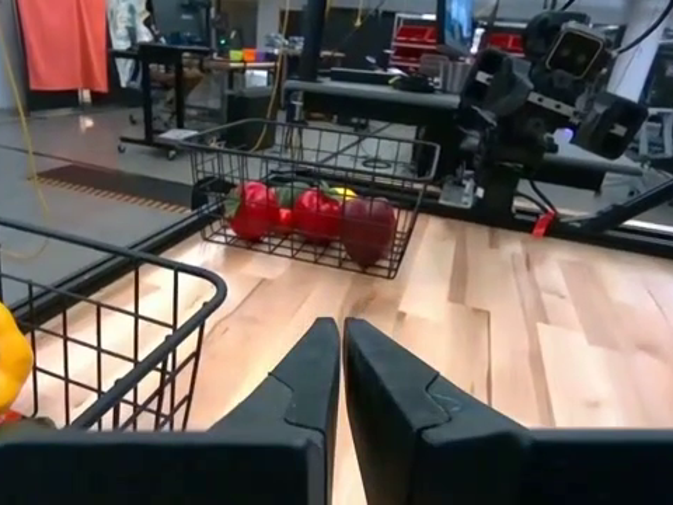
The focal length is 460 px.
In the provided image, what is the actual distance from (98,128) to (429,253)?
5354 mm

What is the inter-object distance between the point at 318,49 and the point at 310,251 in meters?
0.753

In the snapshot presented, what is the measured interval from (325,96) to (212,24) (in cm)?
344.9

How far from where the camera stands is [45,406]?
0.936ft

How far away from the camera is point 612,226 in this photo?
69.5 cm

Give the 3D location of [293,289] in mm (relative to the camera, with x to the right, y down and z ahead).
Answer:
(-45, 38, 468)

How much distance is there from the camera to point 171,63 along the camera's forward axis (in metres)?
4.067

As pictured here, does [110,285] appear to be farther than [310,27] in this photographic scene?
No

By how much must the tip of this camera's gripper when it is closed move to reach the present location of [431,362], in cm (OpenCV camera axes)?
(7.6, 7.1, 27.4)

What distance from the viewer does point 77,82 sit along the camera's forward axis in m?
5.301

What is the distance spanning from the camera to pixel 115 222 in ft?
8.890

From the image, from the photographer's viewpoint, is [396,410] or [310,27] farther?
[310,27]

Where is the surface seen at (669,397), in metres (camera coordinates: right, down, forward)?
(0.264, 0.116, 0.381)

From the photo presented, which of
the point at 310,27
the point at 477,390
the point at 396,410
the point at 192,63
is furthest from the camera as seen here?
the point at 192,63

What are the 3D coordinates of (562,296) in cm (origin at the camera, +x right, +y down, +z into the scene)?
(25.1, 5.0, 52.7)

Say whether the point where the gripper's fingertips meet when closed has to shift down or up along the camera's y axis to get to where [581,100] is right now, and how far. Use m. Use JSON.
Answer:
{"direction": "up", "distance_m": 0.188}

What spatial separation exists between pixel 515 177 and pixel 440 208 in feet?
0.379

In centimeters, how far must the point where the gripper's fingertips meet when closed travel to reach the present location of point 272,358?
26.6

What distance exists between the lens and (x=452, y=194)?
780mm

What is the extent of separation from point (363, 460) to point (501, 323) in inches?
15.96

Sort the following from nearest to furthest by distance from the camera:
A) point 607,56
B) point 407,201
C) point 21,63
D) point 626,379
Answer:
point 626,379 < point 607,56 < point 407,201 < point 21,63

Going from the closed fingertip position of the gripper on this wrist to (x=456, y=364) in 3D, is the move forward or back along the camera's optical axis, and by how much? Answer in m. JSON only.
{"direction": "forward", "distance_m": 0.278}

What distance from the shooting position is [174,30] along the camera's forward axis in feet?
12.546

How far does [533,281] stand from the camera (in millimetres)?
553

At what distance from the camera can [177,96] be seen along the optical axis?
436.9 centimetres

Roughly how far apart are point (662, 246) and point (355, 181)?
46.3 centimetres
